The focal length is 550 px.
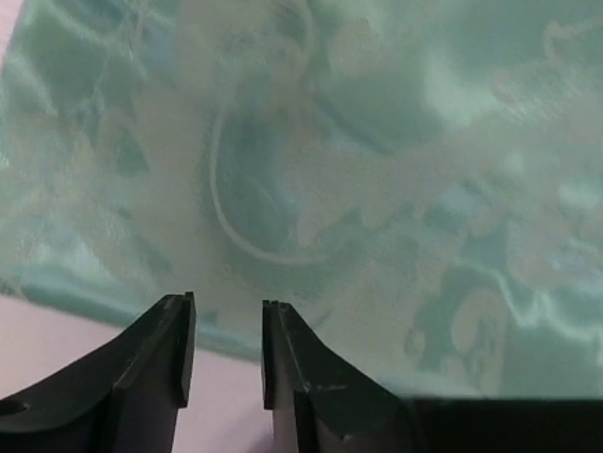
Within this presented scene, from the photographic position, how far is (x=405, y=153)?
0.708ft

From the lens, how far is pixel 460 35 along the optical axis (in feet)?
0.656

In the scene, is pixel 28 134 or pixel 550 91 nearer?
pixel 28 134

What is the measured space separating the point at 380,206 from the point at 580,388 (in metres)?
0.183

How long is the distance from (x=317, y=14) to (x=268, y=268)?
0.097 metres

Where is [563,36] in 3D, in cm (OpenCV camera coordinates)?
(9.5, -6.9, 21.2)

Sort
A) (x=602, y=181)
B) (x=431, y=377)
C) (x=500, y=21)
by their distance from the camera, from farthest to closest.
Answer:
(x=431, y=377), (x=602, y=181), (x=500, y=21)

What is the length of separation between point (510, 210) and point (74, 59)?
0.184 m

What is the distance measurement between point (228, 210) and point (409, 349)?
117 mm

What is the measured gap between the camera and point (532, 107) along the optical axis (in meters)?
0.223

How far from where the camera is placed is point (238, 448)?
270 millimetres

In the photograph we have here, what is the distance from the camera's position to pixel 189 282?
215 millimetres

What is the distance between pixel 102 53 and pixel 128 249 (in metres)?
0.071

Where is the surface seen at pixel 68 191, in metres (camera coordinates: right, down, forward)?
(-0.081, -0.012, 0.184)

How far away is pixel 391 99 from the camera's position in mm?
204

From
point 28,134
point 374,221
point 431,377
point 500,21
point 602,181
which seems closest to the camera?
point 28,134

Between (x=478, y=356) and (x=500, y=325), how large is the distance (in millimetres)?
19

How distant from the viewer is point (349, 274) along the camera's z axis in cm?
23.5

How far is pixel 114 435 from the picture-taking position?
8.1cm

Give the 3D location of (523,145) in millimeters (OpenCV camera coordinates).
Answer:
(88, -32, 230)

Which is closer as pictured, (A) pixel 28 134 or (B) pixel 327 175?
(A) pixel 28 134

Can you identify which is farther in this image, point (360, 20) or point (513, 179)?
point (513, 179)

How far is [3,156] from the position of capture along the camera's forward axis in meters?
0.171
